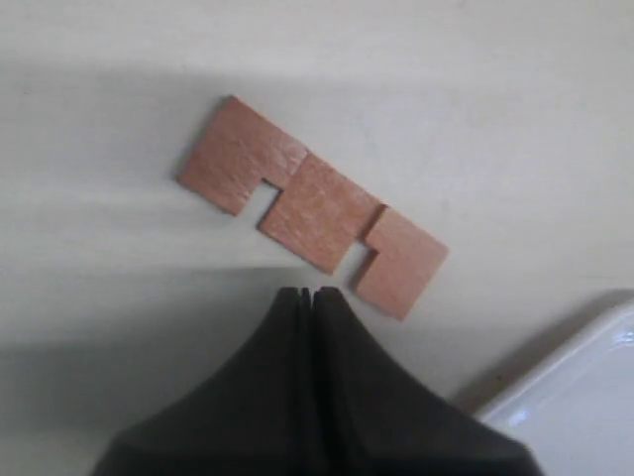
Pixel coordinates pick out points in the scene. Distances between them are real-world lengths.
Q: I'd like to know the distance between point [88, 176] and point [234, 200].
A: about 3.5 cm
Q: Is point [234, 200] less than 30 cm out from the lens? Answer yes or no.
A: yes
Q: Give me the depth of point [157, 23].
A: about 11.7 cm
Q: depth from camera for point [314, 74]
A: about 12.6 cm
Q: Find the real distance, not the image one, between point [157, 23] and point [138, 186].
A: about 3.9 cm
Q: Give me the range from the camera to point [333, 174].
A: about 13.0 cm
